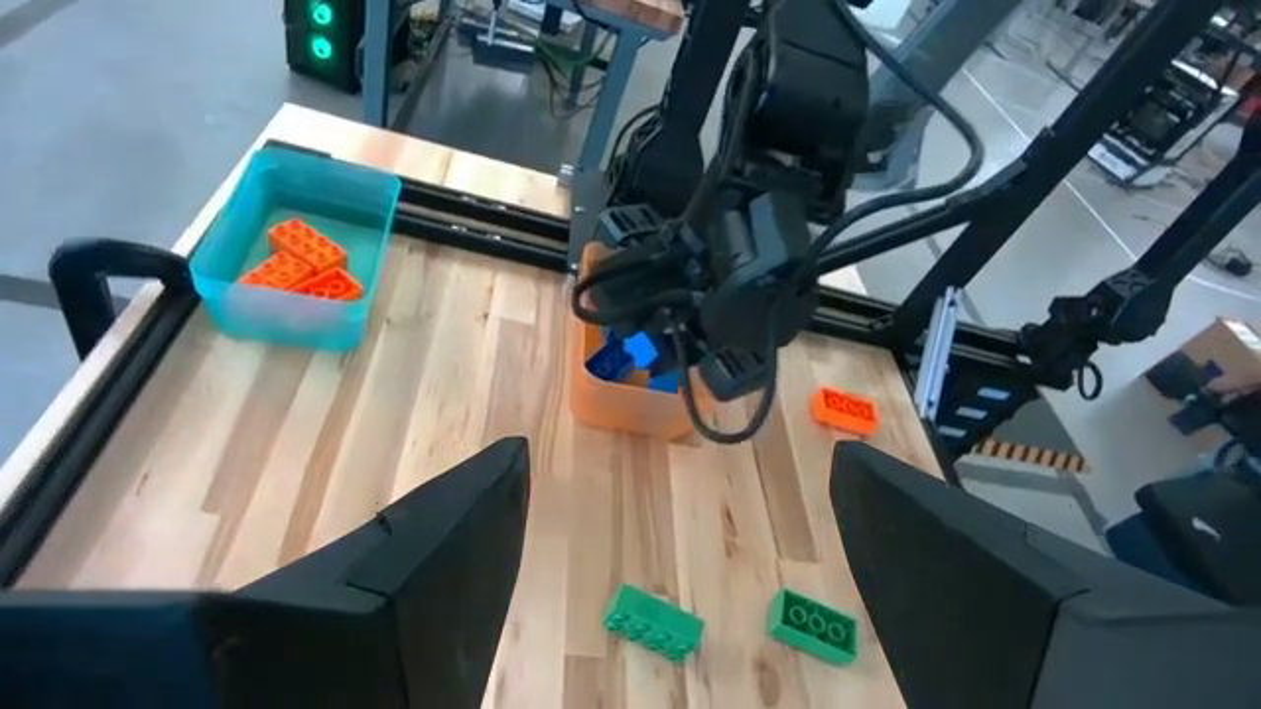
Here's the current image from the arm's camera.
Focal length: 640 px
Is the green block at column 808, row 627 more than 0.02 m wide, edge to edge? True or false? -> true
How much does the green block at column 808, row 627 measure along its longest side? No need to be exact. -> roughly 0.07 m
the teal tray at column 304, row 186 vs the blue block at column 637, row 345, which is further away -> the teal tray
